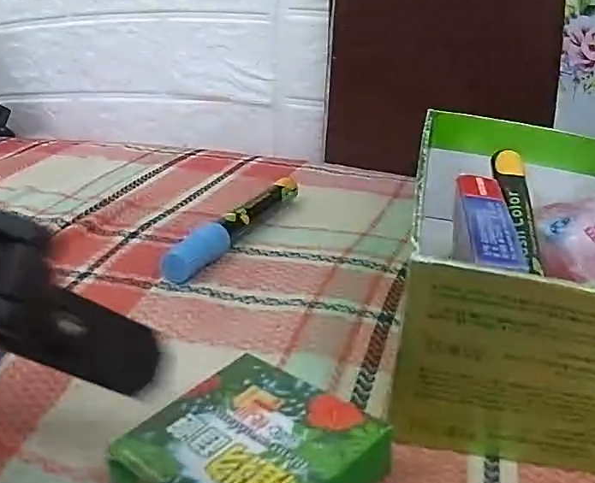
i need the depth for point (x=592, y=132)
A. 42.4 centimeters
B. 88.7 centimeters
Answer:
A. 42.4 centimeters
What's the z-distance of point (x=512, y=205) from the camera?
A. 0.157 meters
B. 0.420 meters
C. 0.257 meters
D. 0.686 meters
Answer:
C. 0.257 meters
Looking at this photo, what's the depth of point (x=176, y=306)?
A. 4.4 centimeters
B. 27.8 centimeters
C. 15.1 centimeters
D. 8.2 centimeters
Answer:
B. 27.8 centimeters
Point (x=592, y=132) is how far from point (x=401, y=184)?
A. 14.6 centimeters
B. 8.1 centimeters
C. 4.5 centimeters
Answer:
A. 14.6 centimeters
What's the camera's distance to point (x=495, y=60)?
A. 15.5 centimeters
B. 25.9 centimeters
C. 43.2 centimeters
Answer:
C. 43.2 centimeters
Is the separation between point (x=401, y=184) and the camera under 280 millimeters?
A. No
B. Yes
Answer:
A. No
